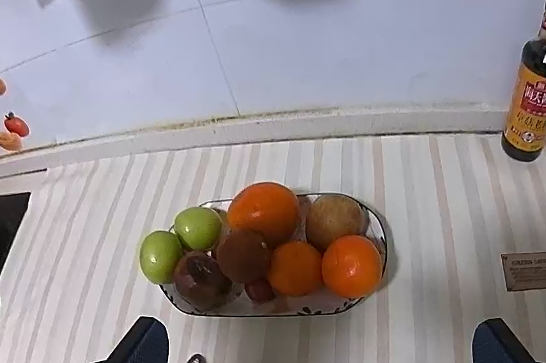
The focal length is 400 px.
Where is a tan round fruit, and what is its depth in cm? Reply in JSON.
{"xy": [334, 217], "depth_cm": 42.3}
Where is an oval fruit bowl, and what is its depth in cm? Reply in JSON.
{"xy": [323, 303], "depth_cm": 42.0}
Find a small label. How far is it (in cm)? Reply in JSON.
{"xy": [529, 272], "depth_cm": 42.4}
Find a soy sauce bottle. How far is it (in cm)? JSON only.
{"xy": [543, 55], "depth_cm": 38.7}
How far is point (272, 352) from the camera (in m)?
0.413
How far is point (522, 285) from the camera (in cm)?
41.6
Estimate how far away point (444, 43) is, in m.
0.450
